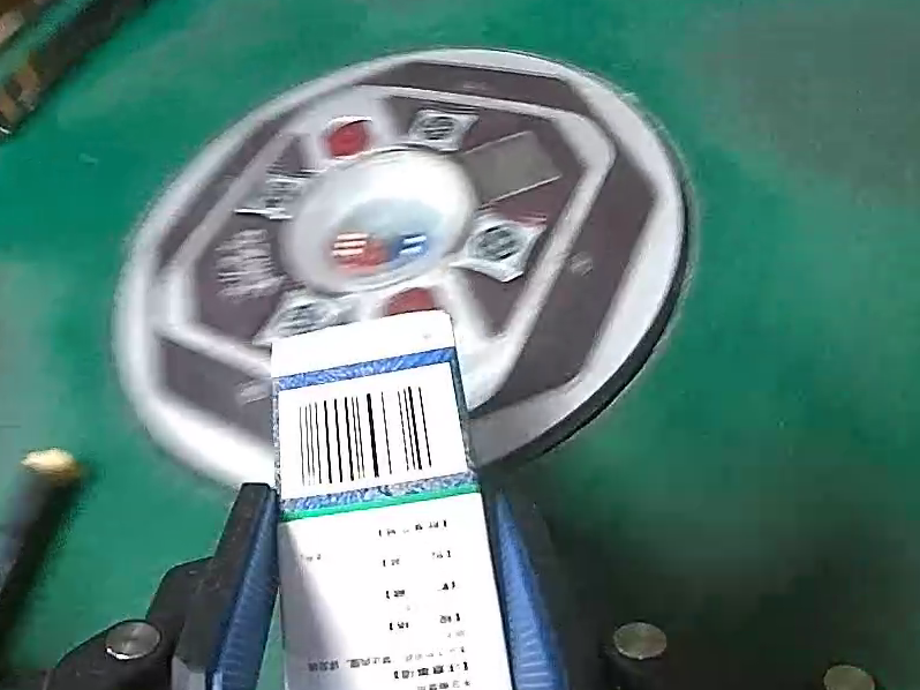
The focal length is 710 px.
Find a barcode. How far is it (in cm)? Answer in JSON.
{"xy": [374, 435], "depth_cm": 12.1}
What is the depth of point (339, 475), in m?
0.117
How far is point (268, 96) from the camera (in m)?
0.301
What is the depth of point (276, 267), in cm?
23.4
